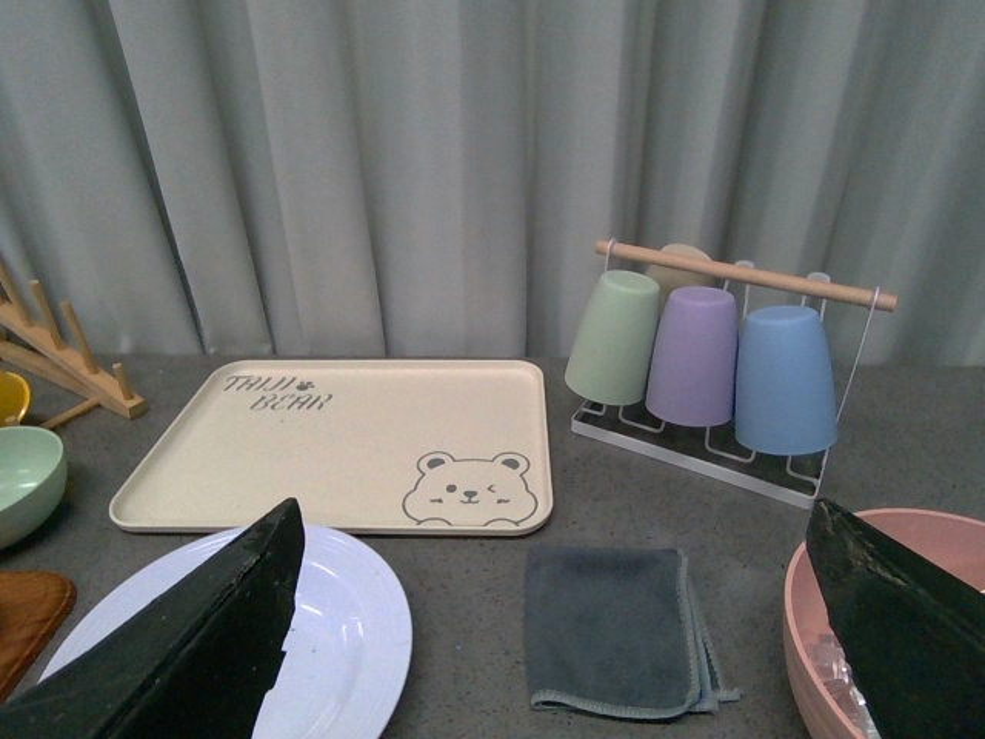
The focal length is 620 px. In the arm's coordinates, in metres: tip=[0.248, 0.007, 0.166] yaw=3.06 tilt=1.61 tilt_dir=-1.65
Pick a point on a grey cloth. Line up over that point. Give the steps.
Grey cloth: pixel (614, 631)
Where the gripper would land: below the image
Offset right in the image ≈ 0.064 m
Offset up in the image ≈ 0.205 m
Image right, in the arm's axes = (cos(yaw), sin(yaw)) = (cos(3.06), sin(3.06)) = (-0.997, 0.082)
Image up, in the arm's axes = (-sin(yaw), cos(yaw)) = (-0.082, -0.997)
Move = offset right × image right + offset up × image up = 0.064 × (-0.997, 0.082) + 0.205 × (-0.082, -0.997) = (-0.081, -0.199) m
Goal = tip + move = (0.248, 0.007) + (-0.081, -0.199) = (0.167, -0.192) m
Length of the move = √((-0.081)² + (-0.199)²) = 0.215 m
Lined up before moving (within 0.02 m)? 0.215 ≥ 0.02, so no
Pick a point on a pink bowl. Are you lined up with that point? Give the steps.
Pink bowl: pixel (942, 542)
Where the gripper would land: below the image
Offset right in the image ≈ 0.266 m
Offset up in the image ≈ 0.211 m
Image right, in the arm's axes = (cos(yaw), sin(yaw)) = (cos(3.06), sin(3.06)) = (-0.997, 0.082)
Image up, in the arm's axes = (-sin(yaw), cos(yaw)) = (-0.082, -0.997)
Move = offset right × image right + offset up × image up = 0.266 × (-0.997, 0.082) + 0.211 × (-0.082, -0.997) = (-0.283, -0.189) m
Goal = tip + move = (0.248, 0.007) + (-0.283, -0.189) = (-0.035, -0.182) m
Length of the move = √((-0.283)² + (-0.189)²) = 0.340 m
Lined up (within 0.02 m)? 0.340 ≥ 0.02, so no
